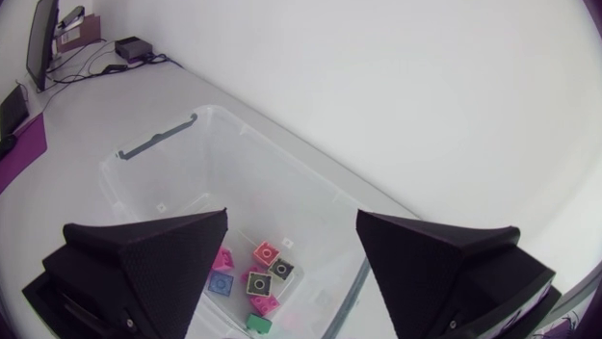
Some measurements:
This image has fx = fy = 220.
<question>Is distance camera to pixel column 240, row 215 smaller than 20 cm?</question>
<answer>No.</answer>
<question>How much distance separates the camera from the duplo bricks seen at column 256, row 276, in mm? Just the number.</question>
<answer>271</answer>
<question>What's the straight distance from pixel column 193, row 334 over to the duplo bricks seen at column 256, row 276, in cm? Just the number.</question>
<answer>13.7</answer>
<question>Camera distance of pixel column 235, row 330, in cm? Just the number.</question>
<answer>11.8</answer>
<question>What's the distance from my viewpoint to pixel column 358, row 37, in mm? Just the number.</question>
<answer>380</answer>
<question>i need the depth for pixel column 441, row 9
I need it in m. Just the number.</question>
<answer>0.260</answer>
